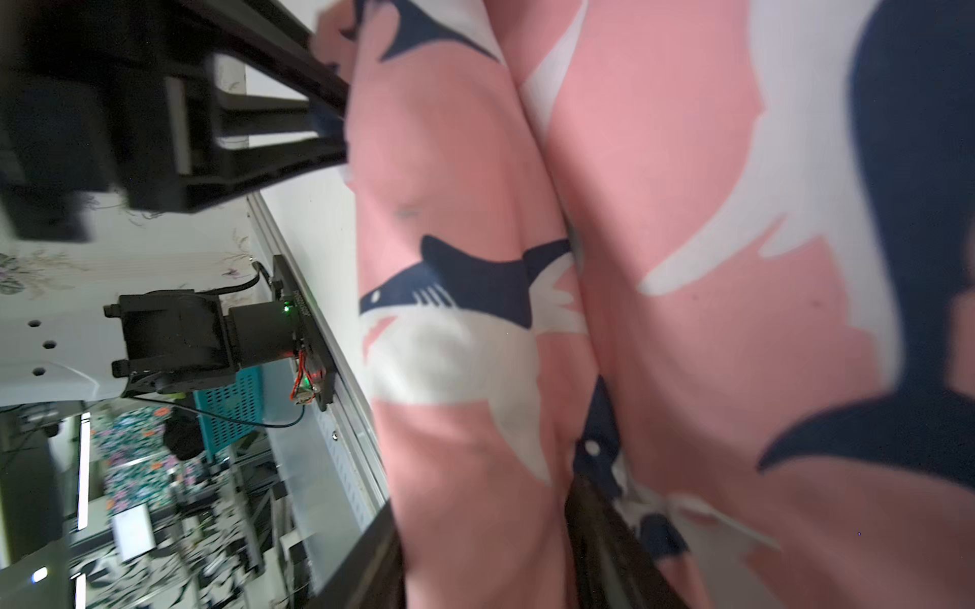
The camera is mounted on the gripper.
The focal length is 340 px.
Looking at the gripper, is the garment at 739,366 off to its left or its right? Right, no doubt.
